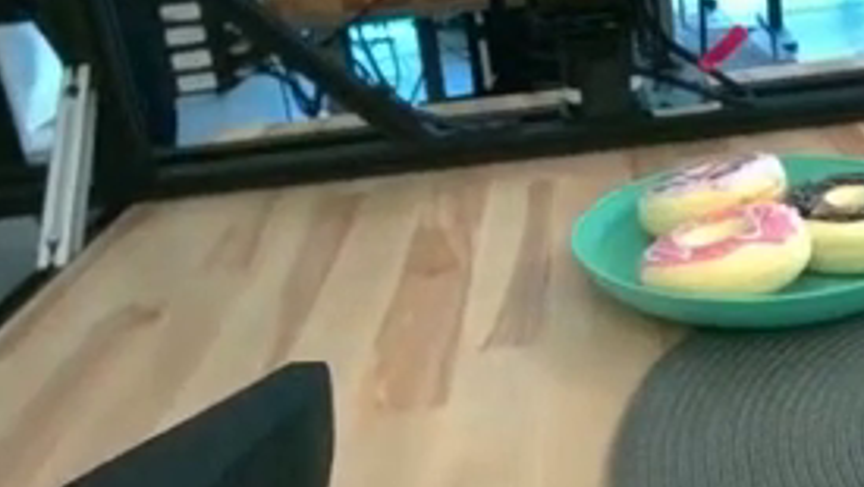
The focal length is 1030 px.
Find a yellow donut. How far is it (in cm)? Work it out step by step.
Location: (730, 183)
Edge pixels: (640, 211), (784, 167)
Apparent size = sqrt((784 - 640)^2 + (211 - 167)^2) = 151 px
True size: about 8.0 cm
Depth = focal length * true size / apparent size = 1030 * 8.0 / 151 = 54.6 cm
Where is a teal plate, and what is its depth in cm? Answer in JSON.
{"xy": [827, 296], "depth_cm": 44.7}
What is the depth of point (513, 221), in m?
0.644
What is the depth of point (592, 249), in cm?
54.6
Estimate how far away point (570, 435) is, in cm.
42.1
